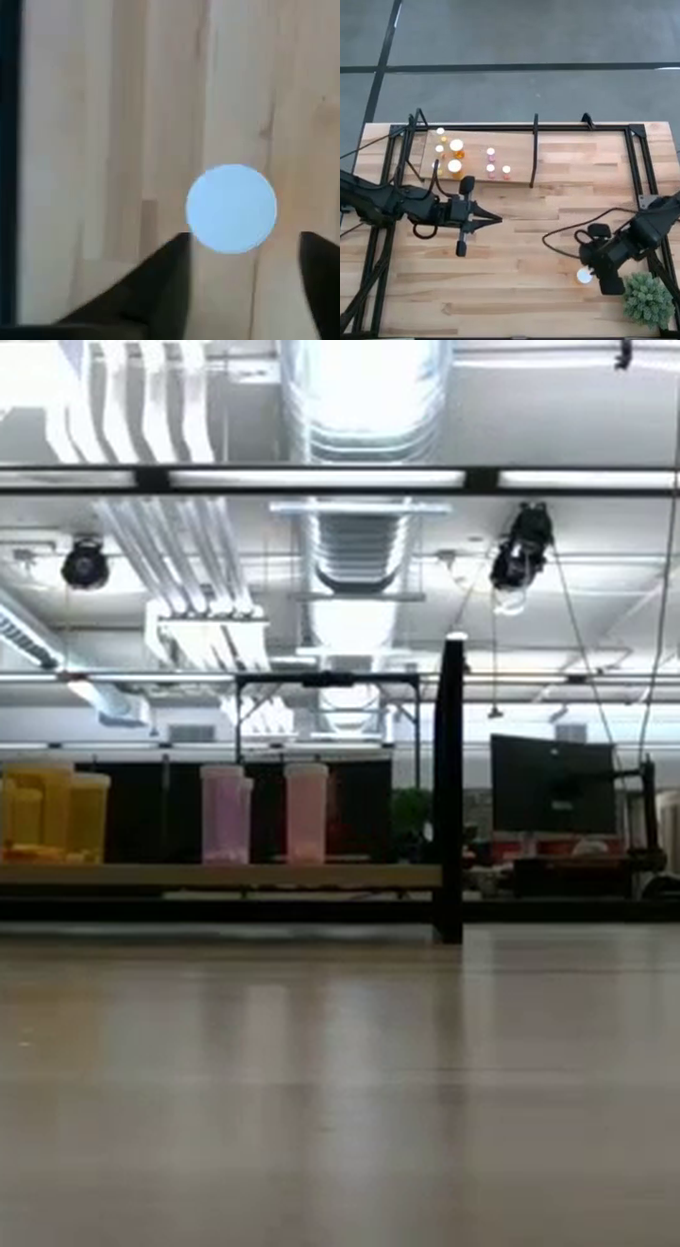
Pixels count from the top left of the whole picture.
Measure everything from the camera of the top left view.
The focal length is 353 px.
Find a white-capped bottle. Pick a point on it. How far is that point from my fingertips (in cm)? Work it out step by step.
Where the fingertips would meet: pixel (254, 249), depth ≈ 10.9 cm
White-capped bottle: pixel (233, 210), depth ≈ 17.0 cm
Forward = object depth - fingertip depth = 17.0 - 10.9 = 6.1 cm
Right of the fingertips ≈ -0.5 cm
Down from the fingertips ≈ -0.9 cm
Total distance = √(forward² + right² + down²) = √(6.1² + (-0.5)² + (-0.9)²) = 6.2 cm
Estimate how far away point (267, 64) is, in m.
0.23
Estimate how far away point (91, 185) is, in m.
0.25
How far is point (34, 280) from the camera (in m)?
0.26
